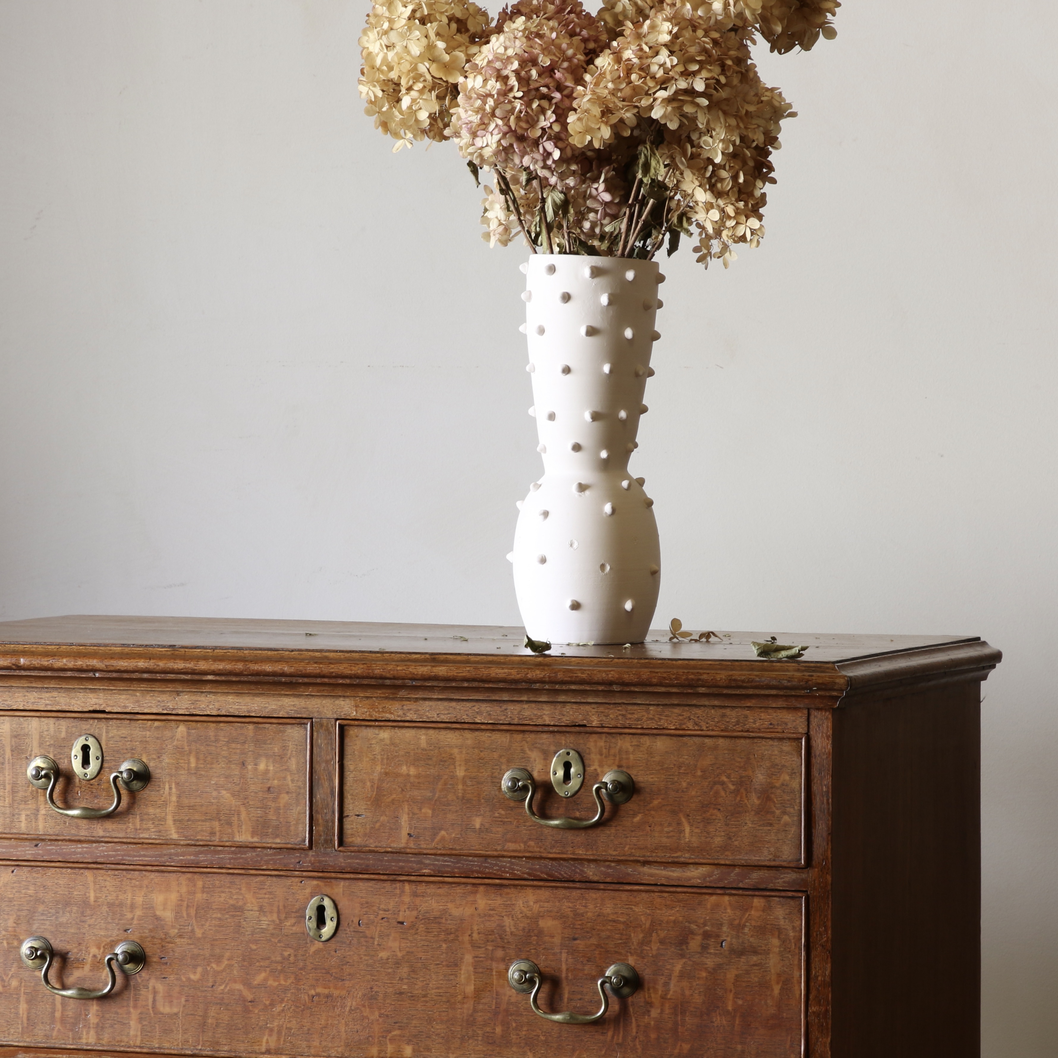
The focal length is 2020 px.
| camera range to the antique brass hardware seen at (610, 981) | 1.66 m |
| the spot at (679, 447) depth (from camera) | 2.36 m |
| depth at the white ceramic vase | 1.79 m |
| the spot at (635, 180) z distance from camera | 1.77 m |
